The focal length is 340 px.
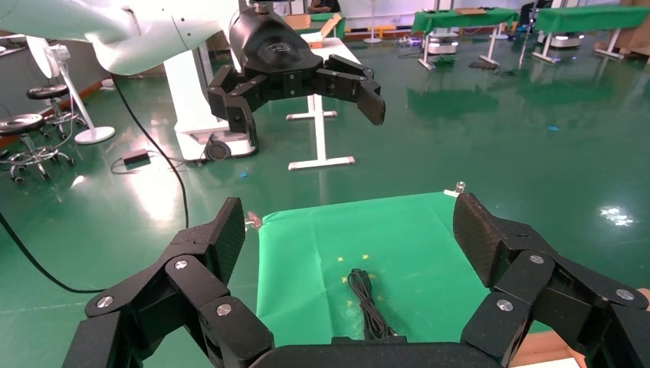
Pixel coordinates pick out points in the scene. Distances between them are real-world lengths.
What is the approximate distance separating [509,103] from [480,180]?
4.861ft

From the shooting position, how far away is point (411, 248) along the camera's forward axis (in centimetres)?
107.7

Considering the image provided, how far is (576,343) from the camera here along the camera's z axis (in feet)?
0.311

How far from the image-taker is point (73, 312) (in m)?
1.436

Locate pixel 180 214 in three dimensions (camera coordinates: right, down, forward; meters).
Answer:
(-0.865, 0.157, 1.966)

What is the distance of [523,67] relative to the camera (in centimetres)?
408.7

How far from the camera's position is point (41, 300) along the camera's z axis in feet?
4.897

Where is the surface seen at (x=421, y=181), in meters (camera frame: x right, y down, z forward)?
(0.604, -0.041, 2.151)

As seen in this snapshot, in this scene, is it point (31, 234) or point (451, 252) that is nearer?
point (451, 252)

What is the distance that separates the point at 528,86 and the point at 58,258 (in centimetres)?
420.4

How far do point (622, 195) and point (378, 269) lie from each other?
1865 mm

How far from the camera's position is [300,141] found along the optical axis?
2.680 metres

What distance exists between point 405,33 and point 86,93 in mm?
4191

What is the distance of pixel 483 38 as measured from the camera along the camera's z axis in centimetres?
529.7

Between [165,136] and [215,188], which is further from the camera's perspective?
[165,136]

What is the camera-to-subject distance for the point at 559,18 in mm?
3423

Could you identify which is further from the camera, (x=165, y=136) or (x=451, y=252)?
(x=165, y=136)

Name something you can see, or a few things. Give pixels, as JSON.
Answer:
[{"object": "cable", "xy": [366, 302]}]
